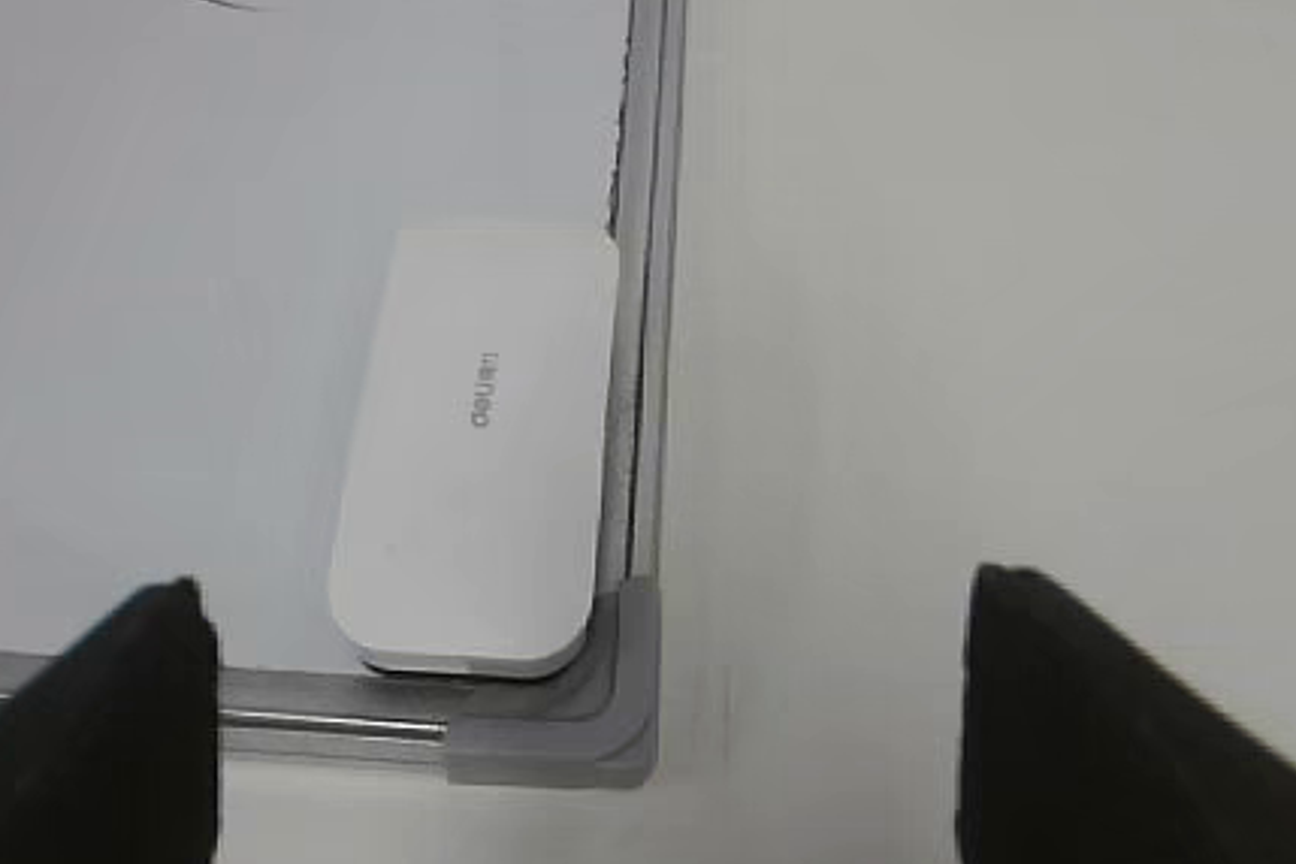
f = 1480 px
<question>Can you see whether the white worktop at pixel 1080,152 or the eraser at pixel 478,445 is farther from the camera?
[a] the white worktop [b] the eraser</question>
<answer>a</answer>
<question>Looking at the eraser at pixel 478,445, how wide is it?
[a] 5.5 inches [b] 1.2 inches [c] 2.6 inches [d] 11.9 inches</question>
<answer>c</answer>
